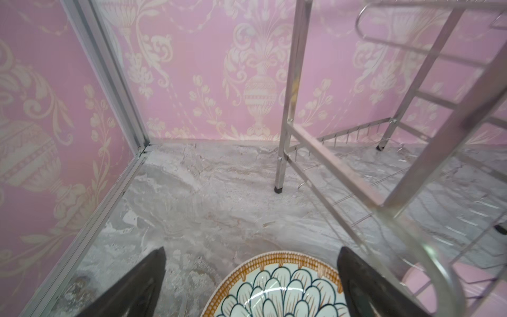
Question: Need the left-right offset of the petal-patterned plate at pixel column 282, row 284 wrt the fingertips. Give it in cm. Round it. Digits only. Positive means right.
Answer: 4

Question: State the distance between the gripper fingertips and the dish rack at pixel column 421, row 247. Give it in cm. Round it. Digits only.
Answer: 13

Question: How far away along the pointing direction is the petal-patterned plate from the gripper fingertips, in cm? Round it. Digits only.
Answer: 7

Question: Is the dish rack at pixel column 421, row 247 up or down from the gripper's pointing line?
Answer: down

